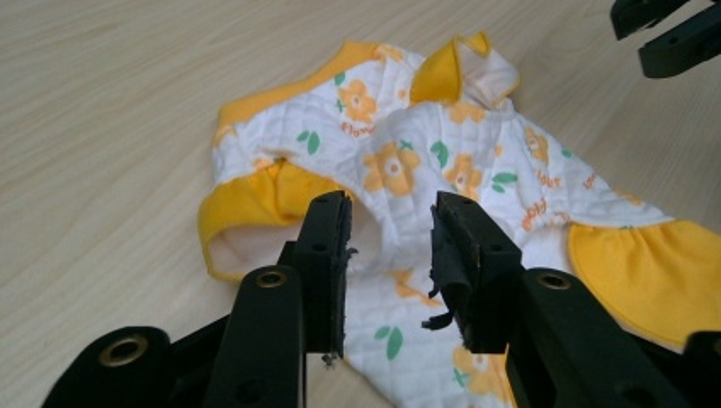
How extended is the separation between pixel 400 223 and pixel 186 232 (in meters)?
0.111

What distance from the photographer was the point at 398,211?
0.544 feet

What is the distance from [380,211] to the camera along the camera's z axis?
0.551ft

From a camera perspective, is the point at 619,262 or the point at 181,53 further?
the point at 181,53

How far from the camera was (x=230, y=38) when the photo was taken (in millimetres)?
264

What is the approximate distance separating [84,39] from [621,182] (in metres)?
0.372

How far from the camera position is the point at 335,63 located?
0.231m

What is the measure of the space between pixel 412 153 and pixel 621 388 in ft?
0.452

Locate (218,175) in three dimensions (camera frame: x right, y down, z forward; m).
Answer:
(-0.073, -0.015, 0.188)

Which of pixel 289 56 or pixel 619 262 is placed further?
pixel 289 56

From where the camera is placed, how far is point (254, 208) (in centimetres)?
16.8

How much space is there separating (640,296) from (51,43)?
1.277 ft

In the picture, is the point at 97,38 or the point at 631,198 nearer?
the point at 631,198

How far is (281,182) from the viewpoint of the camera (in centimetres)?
18.2

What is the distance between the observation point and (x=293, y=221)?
17.4cm

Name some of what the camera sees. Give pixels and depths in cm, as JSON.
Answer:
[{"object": "yellow sleeve cuff", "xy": [247, 204], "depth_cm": 16.8}, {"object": "flowered fabric", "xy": [442, 160], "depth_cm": 19.1}]

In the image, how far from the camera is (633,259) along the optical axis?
0.209m

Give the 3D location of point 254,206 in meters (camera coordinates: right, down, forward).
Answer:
(-0.049, 0.001, 0.169)
